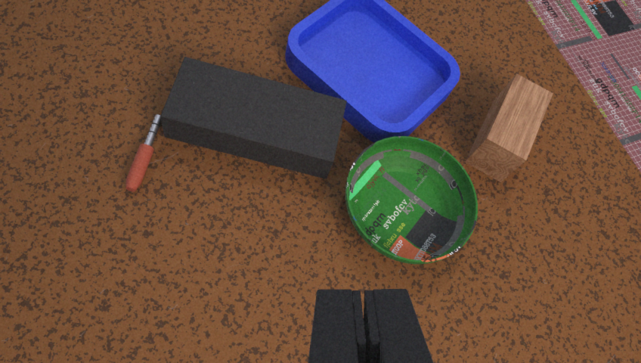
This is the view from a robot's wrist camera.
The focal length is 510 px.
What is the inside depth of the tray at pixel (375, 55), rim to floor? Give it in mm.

14

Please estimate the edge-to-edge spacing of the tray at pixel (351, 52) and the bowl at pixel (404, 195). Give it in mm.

8

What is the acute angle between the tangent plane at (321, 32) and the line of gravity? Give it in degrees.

89

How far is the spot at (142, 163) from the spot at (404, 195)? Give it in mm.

207

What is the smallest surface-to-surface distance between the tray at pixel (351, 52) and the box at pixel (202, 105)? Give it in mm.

6

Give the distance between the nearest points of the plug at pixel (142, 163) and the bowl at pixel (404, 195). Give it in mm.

151

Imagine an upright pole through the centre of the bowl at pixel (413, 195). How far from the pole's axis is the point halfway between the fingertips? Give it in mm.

162

